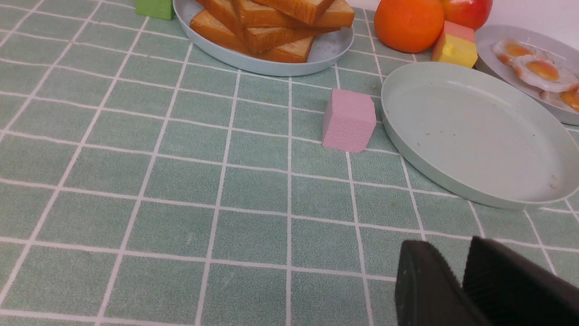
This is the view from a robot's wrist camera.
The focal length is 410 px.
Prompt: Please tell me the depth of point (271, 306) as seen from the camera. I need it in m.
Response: around 0.226m

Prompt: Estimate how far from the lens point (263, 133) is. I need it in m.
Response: around 0.324m

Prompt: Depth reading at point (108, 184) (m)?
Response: around 0.259m

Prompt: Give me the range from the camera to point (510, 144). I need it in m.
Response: around 0.378m

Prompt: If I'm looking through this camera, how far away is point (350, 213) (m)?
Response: around 0.285m

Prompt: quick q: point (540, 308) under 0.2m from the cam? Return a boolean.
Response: true

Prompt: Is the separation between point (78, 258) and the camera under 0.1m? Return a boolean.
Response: false

